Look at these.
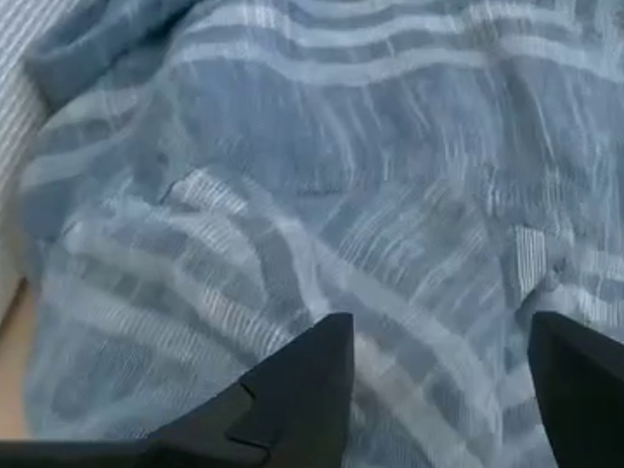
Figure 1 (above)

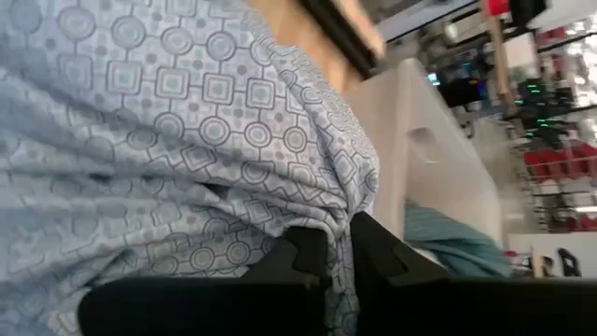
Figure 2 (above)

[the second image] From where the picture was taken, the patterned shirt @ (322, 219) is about 88 mm away.
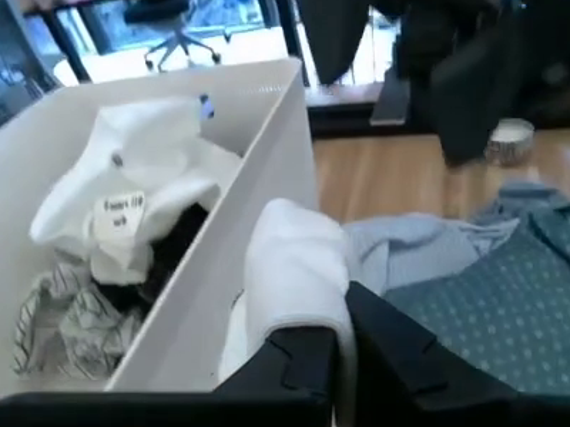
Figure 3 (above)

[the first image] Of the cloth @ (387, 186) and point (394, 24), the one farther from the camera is point (394, 24).
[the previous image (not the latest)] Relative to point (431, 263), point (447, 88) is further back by 2862 mm.
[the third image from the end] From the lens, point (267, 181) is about 178 mm away.
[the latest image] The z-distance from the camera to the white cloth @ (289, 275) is 96 mm.
